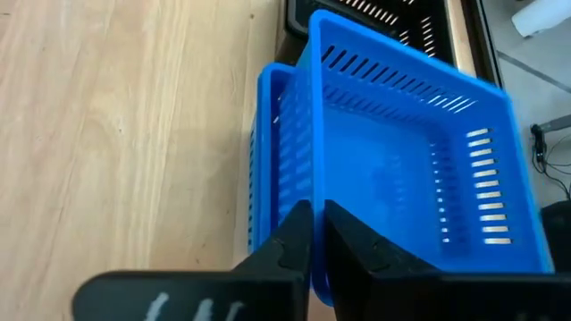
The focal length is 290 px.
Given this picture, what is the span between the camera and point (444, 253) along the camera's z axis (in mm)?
190

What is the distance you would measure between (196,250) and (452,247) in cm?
16.3

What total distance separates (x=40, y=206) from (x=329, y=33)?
163 mm

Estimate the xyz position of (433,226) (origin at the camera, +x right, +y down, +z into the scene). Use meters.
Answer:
(0.100, 0.044, 0.193)

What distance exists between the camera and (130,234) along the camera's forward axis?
15.8 centimetres

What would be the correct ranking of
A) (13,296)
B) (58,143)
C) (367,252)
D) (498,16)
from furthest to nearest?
(498,16) > (58,143) > (13,296) > (367,252)

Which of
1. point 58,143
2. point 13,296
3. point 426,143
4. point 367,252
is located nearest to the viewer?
point 367,252

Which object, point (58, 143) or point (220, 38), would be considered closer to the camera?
point (58, 143)

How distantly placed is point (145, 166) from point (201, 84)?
68 millimetres

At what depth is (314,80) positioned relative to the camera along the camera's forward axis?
109 mm

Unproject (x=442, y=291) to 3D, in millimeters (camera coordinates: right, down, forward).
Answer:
(20, 16, 36)

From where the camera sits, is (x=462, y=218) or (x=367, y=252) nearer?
(x=367, y=252)

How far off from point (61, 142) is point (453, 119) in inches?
9.33

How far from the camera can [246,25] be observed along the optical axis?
0.754 ft

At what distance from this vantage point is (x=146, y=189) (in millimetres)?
167

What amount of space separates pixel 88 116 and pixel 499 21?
2.971m

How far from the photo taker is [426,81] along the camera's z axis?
161 mm

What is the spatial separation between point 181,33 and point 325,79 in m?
0.116

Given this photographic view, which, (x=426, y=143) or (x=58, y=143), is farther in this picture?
(x=426, y=143)

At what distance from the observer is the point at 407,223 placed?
0.185m

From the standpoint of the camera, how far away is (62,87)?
0.163m

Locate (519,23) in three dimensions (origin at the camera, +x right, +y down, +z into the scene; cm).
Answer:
(191.6, -111.9, 234.2)

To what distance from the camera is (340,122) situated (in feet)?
0.582
